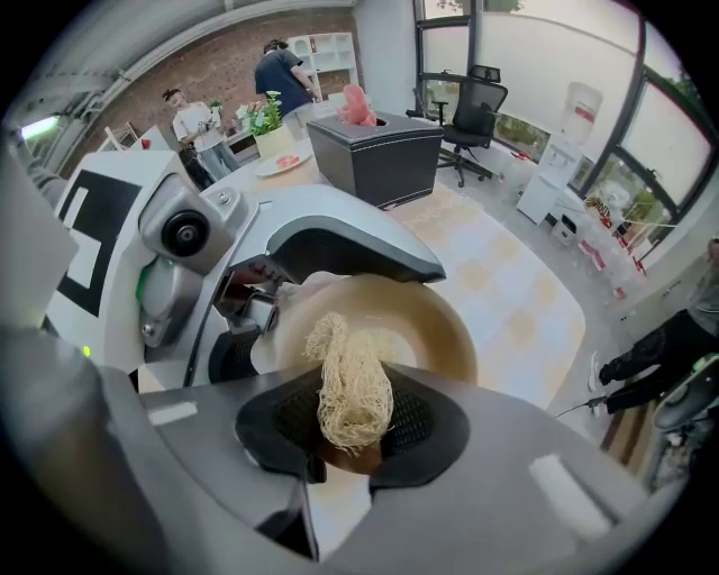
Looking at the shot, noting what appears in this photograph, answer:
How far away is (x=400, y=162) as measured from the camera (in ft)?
0.564

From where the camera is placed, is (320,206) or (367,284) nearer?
(320,206)

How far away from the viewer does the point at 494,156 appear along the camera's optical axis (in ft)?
3.991

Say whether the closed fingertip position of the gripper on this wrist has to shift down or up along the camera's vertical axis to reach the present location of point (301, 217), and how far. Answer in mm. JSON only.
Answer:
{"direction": "up", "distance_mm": 83}

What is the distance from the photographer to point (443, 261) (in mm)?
174

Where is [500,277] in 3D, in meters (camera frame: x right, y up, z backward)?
(0.157, 0.003, -0.154)

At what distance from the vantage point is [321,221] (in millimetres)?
80

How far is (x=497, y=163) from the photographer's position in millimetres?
1239

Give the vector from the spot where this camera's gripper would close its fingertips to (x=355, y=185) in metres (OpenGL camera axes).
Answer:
(0.004, 0.161, -0.072)

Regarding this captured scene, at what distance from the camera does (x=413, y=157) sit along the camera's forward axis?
0.173m

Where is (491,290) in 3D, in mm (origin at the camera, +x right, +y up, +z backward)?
(139, -11, -150)

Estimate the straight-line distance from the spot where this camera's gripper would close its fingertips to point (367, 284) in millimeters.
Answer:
52

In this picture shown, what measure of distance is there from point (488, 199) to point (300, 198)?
204.7 centimetres

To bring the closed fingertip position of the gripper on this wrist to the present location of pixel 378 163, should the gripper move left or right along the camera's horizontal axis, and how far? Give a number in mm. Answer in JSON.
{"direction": "right", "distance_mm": 29}

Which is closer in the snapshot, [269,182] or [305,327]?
[305,327]

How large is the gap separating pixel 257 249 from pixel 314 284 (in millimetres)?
110

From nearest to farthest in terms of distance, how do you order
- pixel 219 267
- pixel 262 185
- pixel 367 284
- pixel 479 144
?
pixel 219 267 < pixel 367 284 < pixel 262 185 < pixel 479 144

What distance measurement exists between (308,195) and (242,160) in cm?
382.0

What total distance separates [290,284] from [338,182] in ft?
0.540

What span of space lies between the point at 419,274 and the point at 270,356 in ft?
0.500

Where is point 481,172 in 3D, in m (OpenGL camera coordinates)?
(1.453, 1.270, -1.529)

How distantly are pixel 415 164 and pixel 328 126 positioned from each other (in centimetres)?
13.1

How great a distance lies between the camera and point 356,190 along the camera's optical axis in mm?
184

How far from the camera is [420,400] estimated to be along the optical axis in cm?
7.4

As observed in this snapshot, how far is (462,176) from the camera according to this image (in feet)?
4.875

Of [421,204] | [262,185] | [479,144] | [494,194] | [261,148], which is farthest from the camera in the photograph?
[494,194]
